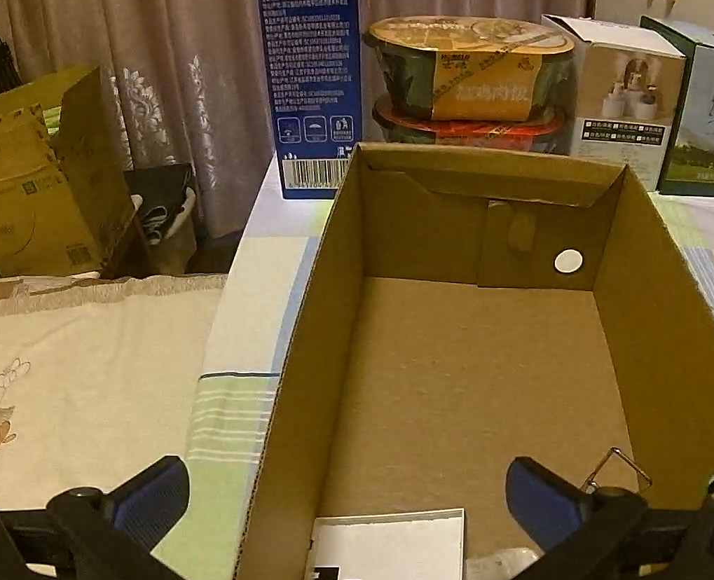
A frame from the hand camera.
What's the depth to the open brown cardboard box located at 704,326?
9.2 inches

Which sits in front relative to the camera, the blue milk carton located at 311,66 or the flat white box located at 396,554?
the flat white box

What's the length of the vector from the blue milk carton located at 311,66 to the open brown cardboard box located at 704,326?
15.5 inches

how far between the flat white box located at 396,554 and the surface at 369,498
1.8 inches

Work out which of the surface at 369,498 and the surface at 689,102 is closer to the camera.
the surface at 369,498

